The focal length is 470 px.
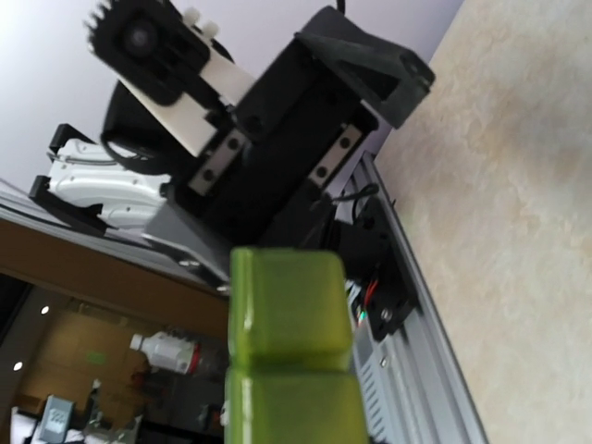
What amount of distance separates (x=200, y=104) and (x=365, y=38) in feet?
0.303

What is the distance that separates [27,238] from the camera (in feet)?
4.654

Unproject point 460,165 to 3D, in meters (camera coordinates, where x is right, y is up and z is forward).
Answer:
(0.164, 0.056, 0.443)

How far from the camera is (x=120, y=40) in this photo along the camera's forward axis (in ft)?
0.615

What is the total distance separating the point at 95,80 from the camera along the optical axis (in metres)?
0.625

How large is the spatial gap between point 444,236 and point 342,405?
1.225 ft

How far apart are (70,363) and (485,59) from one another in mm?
5268

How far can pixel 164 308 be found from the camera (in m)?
1.573

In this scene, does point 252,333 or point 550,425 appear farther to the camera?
point 550,425

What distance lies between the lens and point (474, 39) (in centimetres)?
48.5

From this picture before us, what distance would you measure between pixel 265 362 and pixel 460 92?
1.535ft

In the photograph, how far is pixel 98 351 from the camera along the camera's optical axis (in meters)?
4.843

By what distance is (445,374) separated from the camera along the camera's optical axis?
0.360 meters

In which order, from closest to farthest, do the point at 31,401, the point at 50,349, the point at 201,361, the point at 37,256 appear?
the point at 201,361
the point at 37,256
the point at 31,401
the point at 50,349

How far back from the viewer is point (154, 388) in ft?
14.727

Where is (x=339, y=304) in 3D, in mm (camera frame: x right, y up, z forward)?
(9, -16, 93)

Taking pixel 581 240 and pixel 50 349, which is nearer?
pixel 581 240

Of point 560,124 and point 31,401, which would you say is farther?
point 31,401

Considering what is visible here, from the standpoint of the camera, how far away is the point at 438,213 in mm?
453

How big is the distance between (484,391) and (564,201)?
14.6 centimetres

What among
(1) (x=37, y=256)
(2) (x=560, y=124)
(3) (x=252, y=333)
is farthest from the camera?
(1) (x=37, y=256)

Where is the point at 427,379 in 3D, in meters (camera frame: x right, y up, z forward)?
(0.115, -0.132, 0.378)

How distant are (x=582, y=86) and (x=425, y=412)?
0.284 metres
